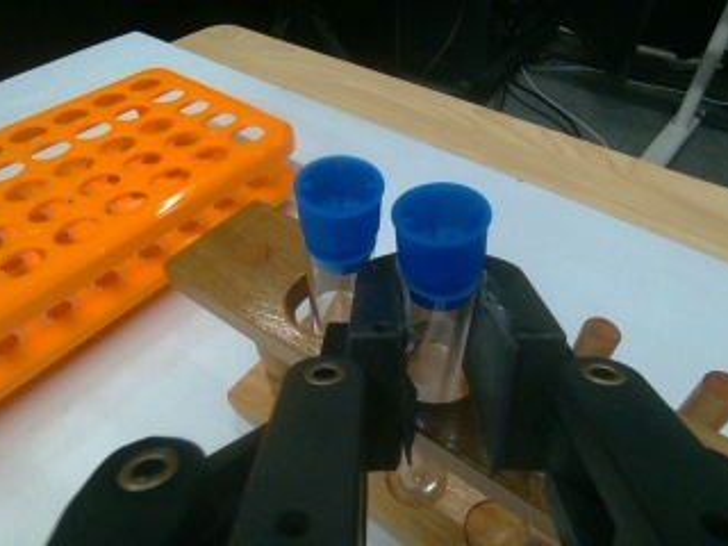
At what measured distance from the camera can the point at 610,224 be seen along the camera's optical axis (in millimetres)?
260

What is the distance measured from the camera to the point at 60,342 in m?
0.20

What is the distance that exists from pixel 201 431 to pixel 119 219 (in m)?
0.09

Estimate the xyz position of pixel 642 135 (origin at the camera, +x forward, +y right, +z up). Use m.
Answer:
(1.456, 0.847, 0.418)

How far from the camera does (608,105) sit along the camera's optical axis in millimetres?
1581

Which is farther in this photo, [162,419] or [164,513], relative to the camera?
[162,419]

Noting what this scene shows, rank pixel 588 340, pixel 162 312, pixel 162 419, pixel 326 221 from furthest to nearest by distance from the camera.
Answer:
pixel 162 312 → pixel 162 419 → pixel 588 340 → pixel 326 221

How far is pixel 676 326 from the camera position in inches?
8.39

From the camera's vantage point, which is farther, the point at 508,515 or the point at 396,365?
the point at 508,515

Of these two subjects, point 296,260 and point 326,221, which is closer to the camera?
point 326,221

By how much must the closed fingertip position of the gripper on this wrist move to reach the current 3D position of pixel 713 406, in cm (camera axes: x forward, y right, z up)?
(0.1, 6.9, -2.5)

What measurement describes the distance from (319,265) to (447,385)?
30 mm

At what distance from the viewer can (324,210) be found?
0.07m

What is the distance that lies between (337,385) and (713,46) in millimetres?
1596

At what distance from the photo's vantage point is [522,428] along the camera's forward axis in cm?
7.4

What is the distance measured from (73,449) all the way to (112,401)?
0.070 feet

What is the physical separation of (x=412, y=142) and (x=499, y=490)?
10.77 inches

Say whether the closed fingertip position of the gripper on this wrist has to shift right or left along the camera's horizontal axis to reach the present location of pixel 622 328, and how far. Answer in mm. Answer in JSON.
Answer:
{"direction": "right", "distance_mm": 101}

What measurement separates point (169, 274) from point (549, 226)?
200mm

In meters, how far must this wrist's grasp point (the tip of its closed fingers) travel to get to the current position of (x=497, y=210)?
0.18

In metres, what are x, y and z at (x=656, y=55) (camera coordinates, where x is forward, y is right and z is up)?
(1.777, 1.088, 0.809)

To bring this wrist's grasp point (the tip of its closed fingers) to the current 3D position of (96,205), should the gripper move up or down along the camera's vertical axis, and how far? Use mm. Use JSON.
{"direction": "up", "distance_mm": 35}

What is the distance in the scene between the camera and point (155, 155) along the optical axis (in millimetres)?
241

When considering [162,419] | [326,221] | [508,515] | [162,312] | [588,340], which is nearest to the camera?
[326,221]

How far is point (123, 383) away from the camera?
0.21 m

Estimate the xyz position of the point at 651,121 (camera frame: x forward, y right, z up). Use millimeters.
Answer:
(1505, 905, 476)

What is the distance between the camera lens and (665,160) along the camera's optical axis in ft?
4.28
